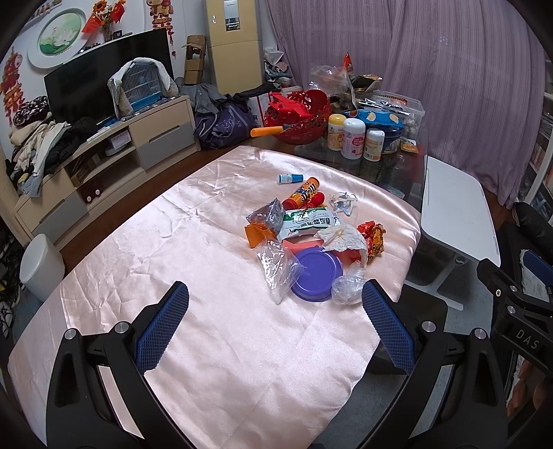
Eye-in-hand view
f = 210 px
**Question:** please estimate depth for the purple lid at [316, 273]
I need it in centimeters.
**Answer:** approx. 27.3 cm

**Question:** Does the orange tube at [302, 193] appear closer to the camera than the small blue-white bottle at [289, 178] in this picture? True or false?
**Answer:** true

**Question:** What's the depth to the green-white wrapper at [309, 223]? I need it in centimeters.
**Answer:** approx. 34.3 cm

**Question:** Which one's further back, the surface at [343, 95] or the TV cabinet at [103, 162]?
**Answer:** the TV cabinet at [103, 162]

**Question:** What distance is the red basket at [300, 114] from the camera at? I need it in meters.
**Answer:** approx. 0.547 m

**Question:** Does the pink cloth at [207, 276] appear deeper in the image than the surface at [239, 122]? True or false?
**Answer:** false

